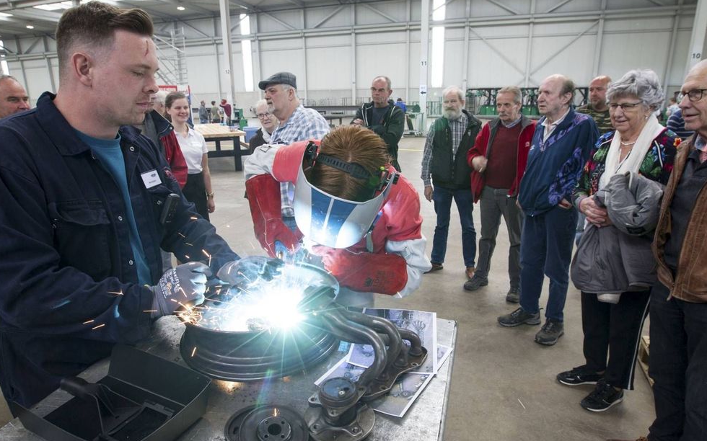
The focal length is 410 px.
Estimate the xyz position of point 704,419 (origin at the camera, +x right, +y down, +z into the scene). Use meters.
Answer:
(1.29, 0.73, 1.53)

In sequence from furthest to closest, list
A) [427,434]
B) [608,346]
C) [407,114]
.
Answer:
[407,114]
[608,346]
[427,434]

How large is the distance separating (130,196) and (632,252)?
2119 mm

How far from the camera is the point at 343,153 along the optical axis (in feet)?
4.27

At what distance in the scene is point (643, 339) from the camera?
8.47 ft

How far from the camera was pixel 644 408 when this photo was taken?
7.35 ft

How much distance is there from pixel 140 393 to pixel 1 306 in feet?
1.30

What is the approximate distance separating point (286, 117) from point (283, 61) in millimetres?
16689

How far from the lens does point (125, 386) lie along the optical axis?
1.06 meters

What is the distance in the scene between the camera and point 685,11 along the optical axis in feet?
43.9

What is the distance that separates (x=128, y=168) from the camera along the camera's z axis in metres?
1.38

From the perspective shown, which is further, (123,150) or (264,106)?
(264,106)

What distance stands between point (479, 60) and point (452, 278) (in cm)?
1423

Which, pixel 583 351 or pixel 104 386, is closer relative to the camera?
pixel 104 386

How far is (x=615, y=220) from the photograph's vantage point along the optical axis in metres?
1.89

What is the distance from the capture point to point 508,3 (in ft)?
49.3

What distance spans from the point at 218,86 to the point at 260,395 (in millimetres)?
20964

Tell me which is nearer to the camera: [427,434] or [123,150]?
[427,434]

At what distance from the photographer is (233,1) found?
16.6m

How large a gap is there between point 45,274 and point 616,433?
8.24 feet

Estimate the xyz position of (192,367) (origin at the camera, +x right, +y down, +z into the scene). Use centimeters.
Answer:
(-44, 41, 113)

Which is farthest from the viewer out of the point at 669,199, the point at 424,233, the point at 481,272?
the point at 424,233

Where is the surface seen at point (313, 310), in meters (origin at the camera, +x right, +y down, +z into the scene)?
(-0.11, 0.24, 1.11)
